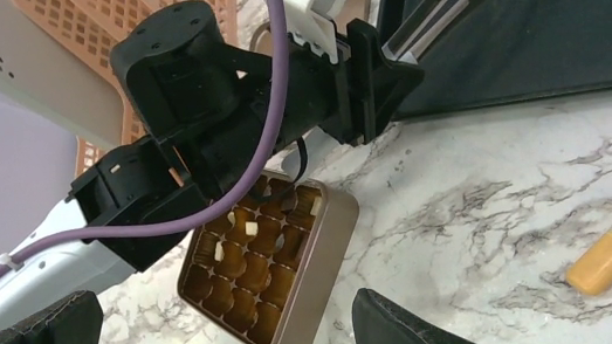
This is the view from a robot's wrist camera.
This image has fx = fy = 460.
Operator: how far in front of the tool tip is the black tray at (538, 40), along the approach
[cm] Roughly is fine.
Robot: That'd be 29 cm.
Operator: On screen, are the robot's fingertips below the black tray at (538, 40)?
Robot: Yes.
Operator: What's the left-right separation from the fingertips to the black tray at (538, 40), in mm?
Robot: My estimate is 254 mm to the right.
